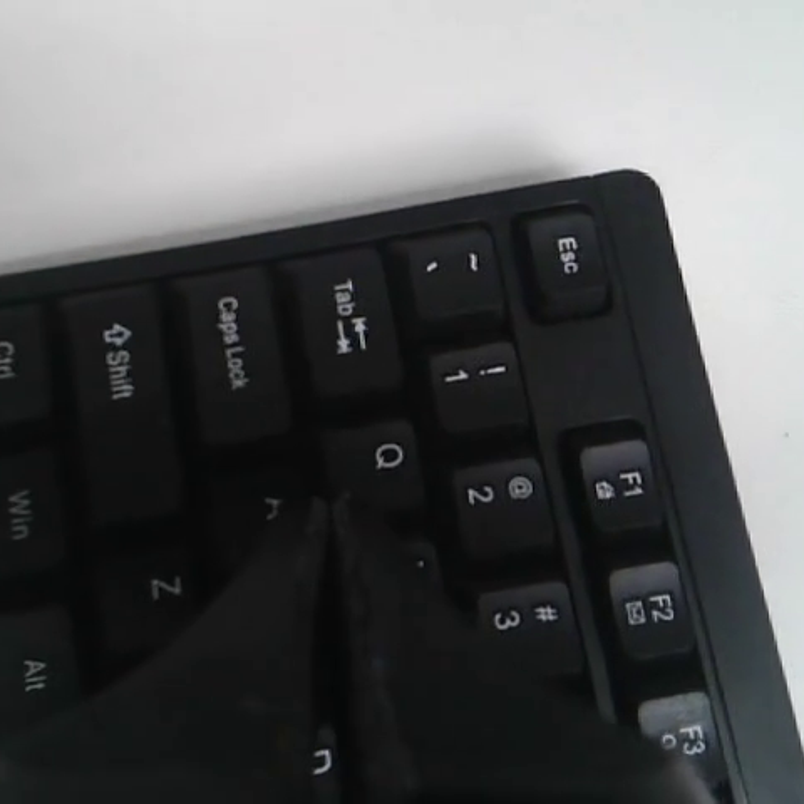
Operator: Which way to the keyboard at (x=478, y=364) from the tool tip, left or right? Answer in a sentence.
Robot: Relative to my fingers, the keyboard at (x=478, y=364) is on my right.
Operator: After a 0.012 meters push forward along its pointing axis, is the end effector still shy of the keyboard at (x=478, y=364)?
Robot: yes
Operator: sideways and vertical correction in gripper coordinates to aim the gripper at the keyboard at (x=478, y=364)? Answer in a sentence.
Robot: To line the gripper up with the keyboard at (x=478, y=364) in its own frame, it should move 0.025 meters to the right and 0.026 meters up.
